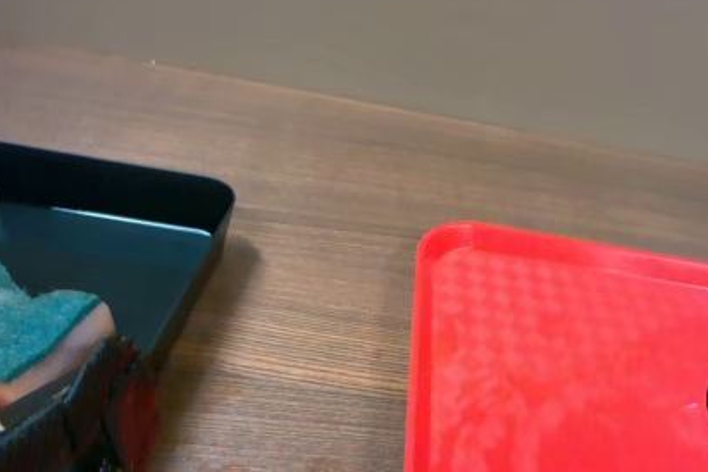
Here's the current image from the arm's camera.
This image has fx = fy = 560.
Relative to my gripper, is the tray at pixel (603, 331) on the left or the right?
right
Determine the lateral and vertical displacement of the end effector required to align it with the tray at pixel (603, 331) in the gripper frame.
right 113 millimetres, then down 180 millimetres
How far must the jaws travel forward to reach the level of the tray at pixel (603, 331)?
about 215 millimetres
